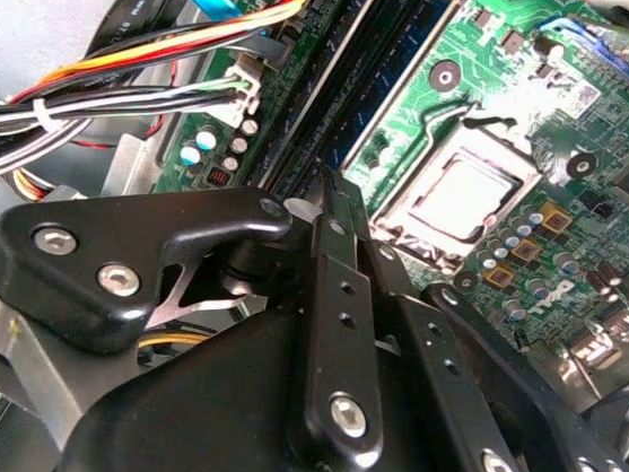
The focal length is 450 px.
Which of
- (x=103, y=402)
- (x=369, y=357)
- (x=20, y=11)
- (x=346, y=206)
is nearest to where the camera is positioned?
(x=103, y=402)

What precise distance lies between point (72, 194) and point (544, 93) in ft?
0.632

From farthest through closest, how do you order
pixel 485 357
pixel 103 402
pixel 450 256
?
pixel 450 256, pixel 485 357, pixel 103 402

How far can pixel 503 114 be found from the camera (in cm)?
17.7

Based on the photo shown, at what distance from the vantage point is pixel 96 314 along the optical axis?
0.067 metres

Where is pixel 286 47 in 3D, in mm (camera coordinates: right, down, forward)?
(-9, -59, 138)

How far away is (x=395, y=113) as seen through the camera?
0.581 feet

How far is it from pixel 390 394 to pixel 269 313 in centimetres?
2.8

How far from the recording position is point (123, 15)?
0.355ft

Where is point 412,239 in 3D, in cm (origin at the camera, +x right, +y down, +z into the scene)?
(4.5, 0.2, 20.7)

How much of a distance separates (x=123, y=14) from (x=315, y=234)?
0.241 feet

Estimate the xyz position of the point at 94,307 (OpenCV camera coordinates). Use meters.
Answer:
(-0.033, 0.011, 0.067)

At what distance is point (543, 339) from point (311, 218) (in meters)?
0.187

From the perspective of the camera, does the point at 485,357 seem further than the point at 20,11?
No

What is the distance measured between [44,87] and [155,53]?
0.032 meters

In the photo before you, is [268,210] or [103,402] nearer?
[103,402]

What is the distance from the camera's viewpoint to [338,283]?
0.314ft

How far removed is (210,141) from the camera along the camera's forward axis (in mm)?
175

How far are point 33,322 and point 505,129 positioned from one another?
0.568 feet

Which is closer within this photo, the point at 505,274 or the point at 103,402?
the point at 103,402

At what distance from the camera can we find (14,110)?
11.6 cm

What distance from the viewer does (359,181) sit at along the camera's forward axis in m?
0.194

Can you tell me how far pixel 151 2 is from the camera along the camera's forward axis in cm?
10.9
